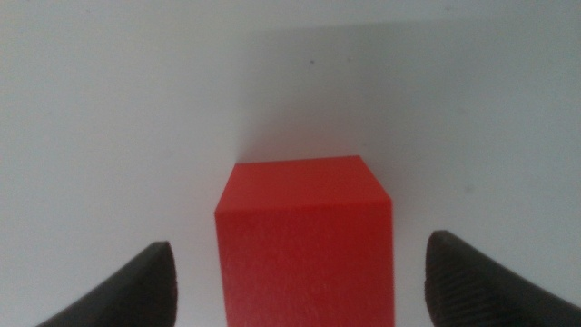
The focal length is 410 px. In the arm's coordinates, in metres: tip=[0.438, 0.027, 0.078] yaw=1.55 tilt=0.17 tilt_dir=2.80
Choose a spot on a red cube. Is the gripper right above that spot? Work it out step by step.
Red cube: pixel (304, 237)
Spot straight below the gripper: (304, 270)
Offset right in the image ≈ 0.000 m
Offset up in the image ≈ 0.012 m
Image right, in the arm's axes = (cos(yaw), sin(yaw)) = (cos(1.55), sin(1.55)) = (0.021, 1.000)
Image up, in the arm's axes = (-sin(yaw), cos(yaw)) = (-1.000, 0.021)
Move = offset right × image right + offset up × image up = 0.000 × (0.021, 1.000) + 0.012 × (-1.000, 0.021) = (-0.012, 0.000) m
Target = tip + move = (0.438, 0.027) + (-0.012, 0.000) = (0.426, 0.027) m
Distance to move = √((-0.012)² + 0.000²) = 0.012 m
Lined up (within 0.02 m)? 0.012 < 0.02, so yes
